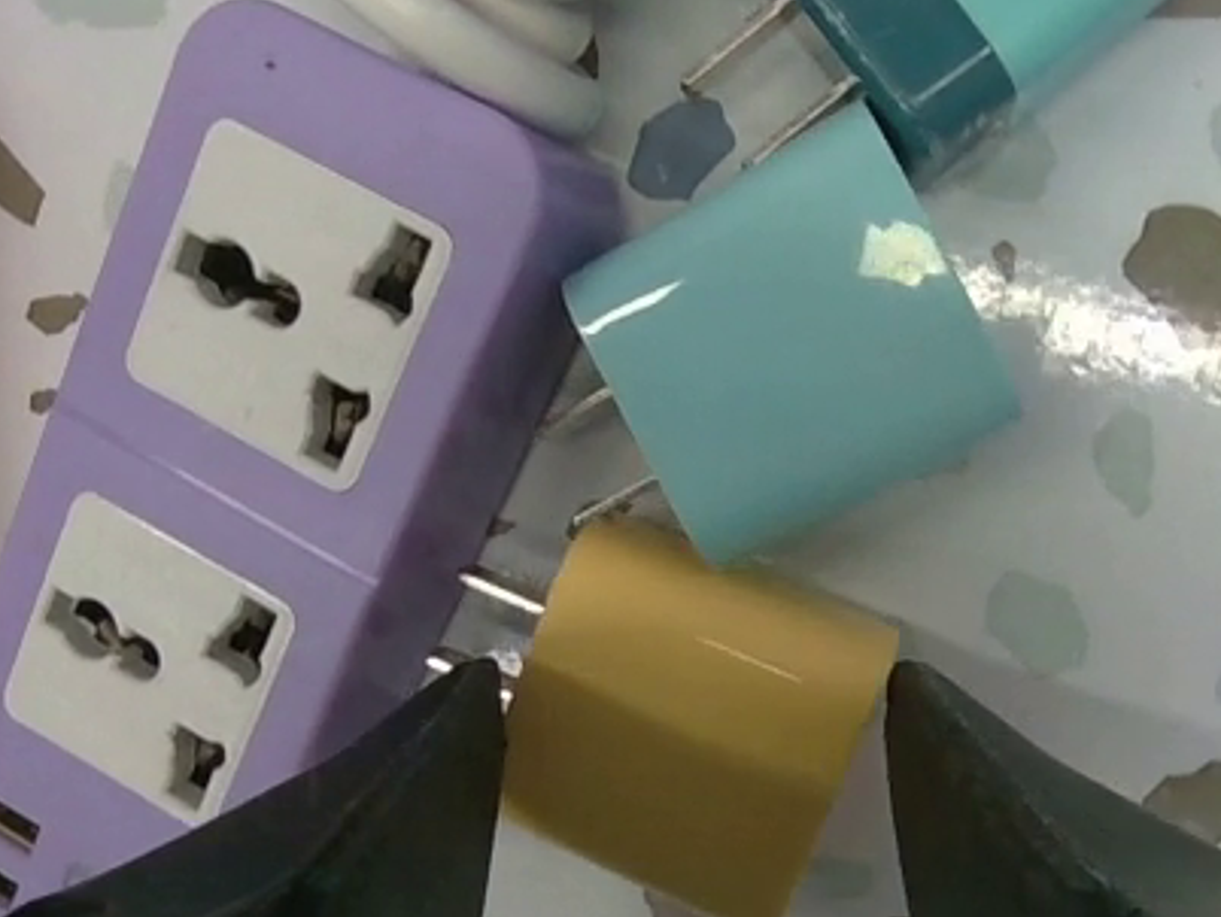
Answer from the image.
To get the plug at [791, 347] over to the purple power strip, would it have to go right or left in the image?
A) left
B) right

A

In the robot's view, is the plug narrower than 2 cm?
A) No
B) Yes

A

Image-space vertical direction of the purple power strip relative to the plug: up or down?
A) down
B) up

A

